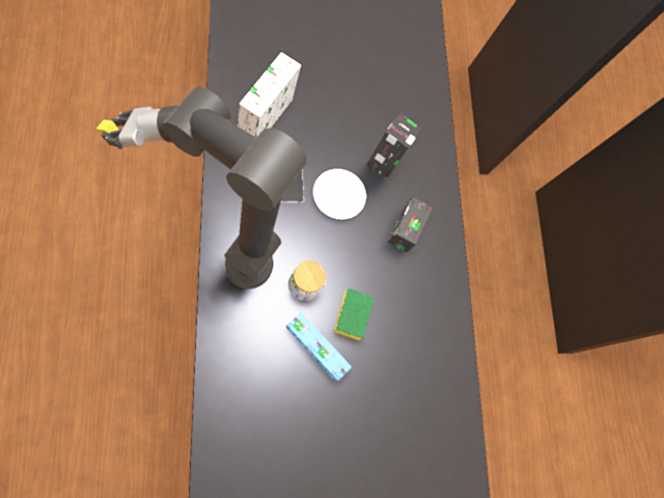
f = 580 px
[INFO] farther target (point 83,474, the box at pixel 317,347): point 83,474
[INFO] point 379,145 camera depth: 157 centimetres
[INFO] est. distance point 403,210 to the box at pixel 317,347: 47 centimetres
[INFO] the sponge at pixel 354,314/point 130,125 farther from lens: the sponge at pixel 354,314
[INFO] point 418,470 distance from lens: 146 centimetres
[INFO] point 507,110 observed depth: 259 centimetres
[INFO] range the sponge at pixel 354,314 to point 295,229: 28 centimetres
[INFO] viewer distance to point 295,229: 158 centimetres
